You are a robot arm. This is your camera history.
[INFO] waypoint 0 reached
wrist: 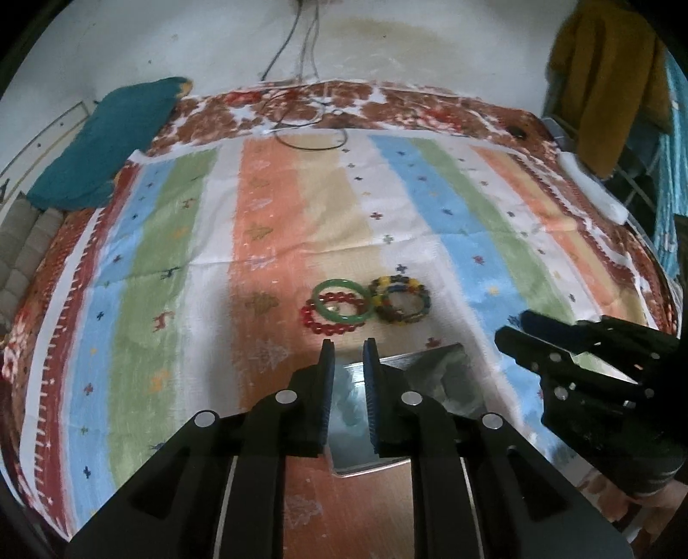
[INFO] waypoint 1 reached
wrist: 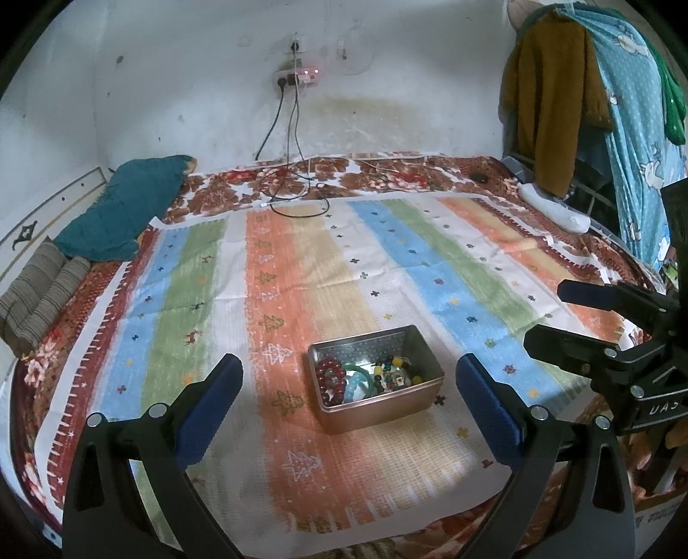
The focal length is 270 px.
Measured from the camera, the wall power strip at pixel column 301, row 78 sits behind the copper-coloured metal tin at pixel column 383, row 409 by 20.9 inches.
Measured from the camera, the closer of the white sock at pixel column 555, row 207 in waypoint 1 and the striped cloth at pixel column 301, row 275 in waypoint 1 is the striped cloth.
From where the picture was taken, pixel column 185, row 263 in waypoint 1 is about 21.1 inches away.
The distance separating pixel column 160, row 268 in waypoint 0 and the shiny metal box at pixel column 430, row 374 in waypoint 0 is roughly 14.8 inches.
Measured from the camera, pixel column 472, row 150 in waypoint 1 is 47.2 inches away.
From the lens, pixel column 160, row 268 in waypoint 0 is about 12.4 inches away.
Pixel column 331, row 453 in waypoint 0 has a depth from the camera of 6.5 inches.
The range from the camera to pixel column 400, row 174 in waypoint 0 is 20.1 inches.
